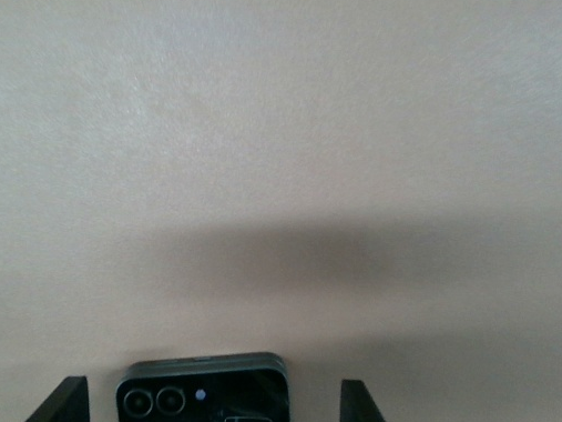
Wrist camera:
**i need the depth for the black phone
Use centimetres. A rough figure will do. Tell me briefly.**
18 cm, roughly.

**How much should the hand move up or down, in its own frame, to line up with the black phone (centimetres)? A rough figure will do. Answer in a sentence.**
You need 2 cm down.

